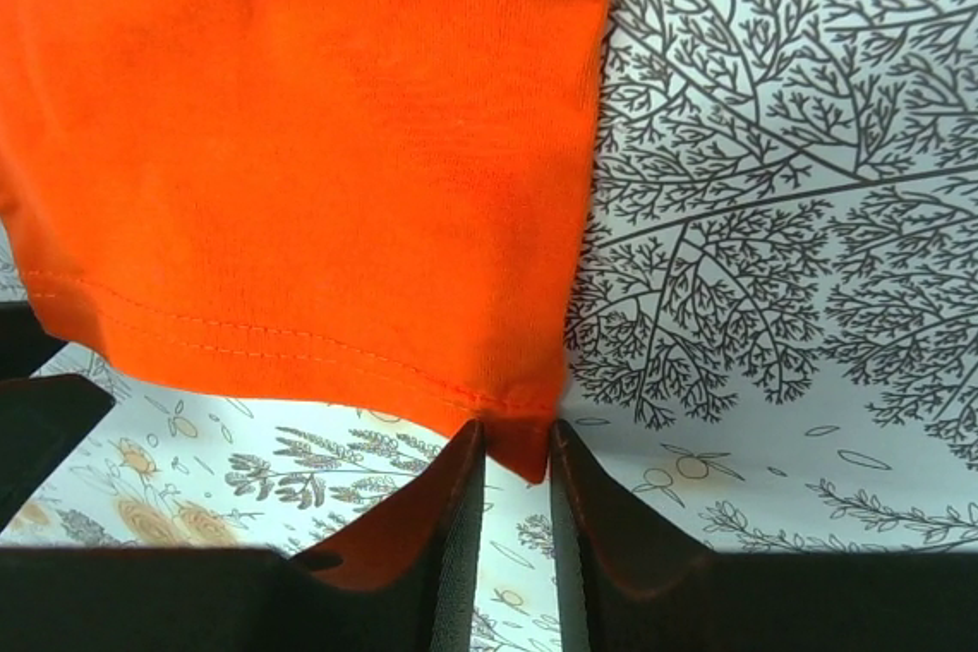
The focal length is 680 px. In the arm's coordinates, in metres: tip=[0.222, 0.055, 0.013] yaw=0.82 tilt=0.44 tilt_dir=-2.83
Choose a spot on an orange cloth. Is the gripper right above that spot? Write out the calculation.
Orange cloth: at (283, 160)
Going straight down, the gripper lands at: (515, 433)
Error right in the image ≈ -0.048 m
Error up in the image ≈ 0.057 m
Image right, in the arm's axes = (cos(yaw), sin(yaw)) = (cos(0.82), sin(0.82)) = (0.682, 0.731)
Image up, in the arm's axes = (-sin(yaw), cos(yaw)) = (-0.731, 0.682)
Move = error right * image right + error up * image up = -0.048 * (0.682, 0.731) + 0.057 * (-0.731, 0.682) = (-0.074, 0.004) m
New position = tip + move = (0.222, 0.055) + (-0.074, 0.004) = (0.148, 0.059) m
Length of the move = sqrt((-0.074)^2 + 0.004^2) = 0.074 m
Lined up (within 0.02 m)? 0.074 >= 0.02, so no
